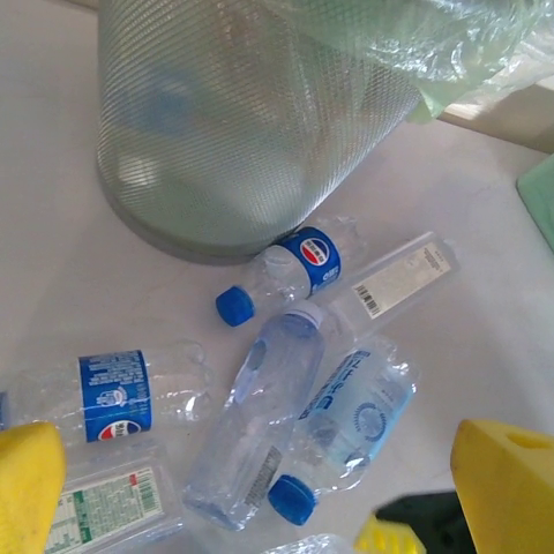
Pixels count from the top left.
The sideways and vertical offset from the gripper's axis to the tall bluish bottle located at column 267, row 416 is 10 mm right and 162 mm down.
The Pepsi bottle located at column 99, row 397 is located 213 mm from the end effector's fingertips.
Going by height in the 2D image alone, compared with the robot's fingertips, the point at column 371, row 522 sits lower.
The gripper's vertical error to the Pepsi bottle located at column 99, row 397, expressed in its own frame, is 117 mm down.
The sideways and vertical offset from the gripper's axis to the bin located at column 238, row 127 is 10 mm left and 36 mm up.
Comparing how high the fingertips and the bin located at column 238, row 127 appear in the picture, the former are lower.
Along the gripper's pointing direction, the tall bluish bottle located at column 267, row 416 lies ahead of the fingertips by 184 mm.
